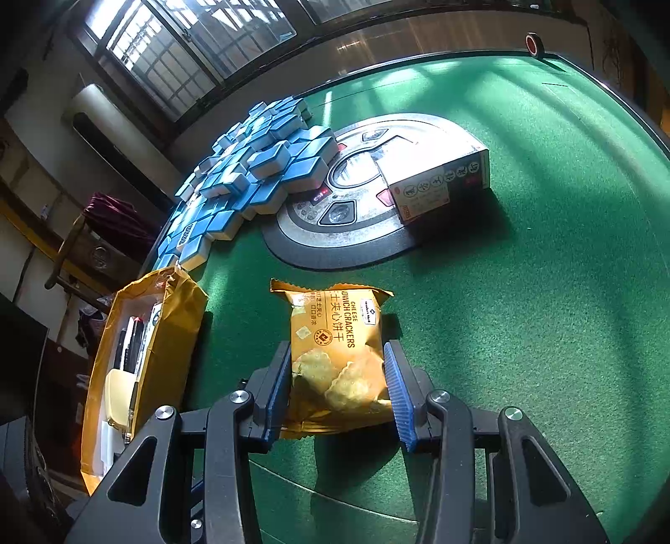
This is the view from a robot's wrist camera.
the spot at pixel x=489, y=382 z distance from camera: 10 centimeters.
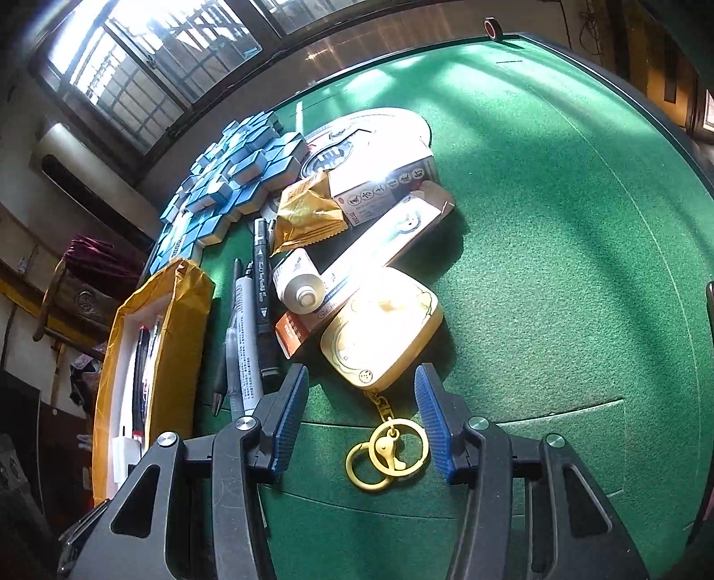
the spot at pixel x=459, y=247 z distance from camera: 16 centimeters.
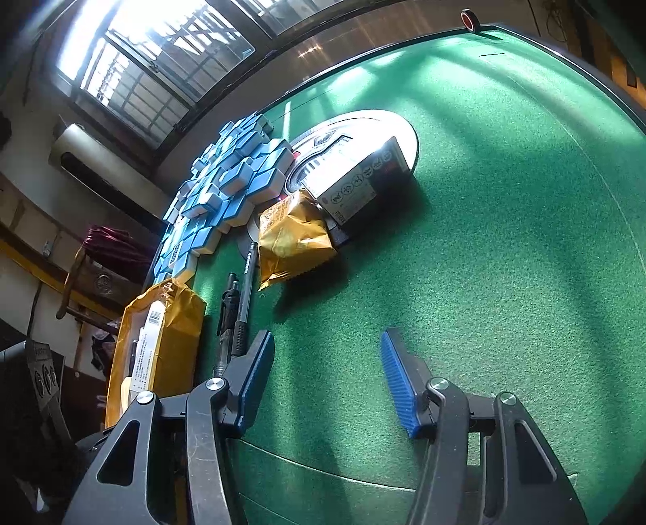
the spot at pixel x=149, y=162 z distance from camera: 144 centimeters.
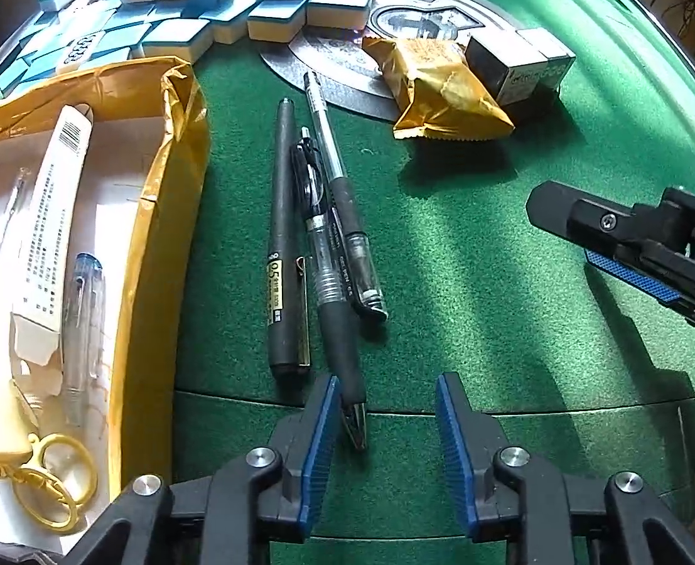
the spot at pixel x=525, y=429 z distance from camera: 14 centimeters.
